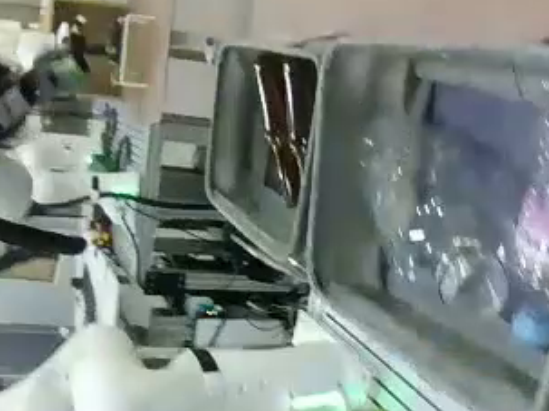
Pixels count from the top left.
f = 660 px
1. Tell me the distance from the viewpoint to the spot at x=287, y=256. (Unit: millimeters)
688 millimeters
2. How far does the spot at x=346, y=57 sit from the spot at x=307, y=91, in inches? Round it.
9 inches
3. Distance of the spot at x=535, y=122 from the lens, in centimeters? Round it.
45 centimeters
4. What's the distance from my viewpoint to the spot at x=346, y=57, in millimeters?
536 millimeters
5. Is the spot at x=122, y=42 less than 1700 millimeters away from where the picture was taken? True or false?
false
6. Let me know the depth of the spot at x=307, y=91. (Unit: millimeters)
753 millimeters
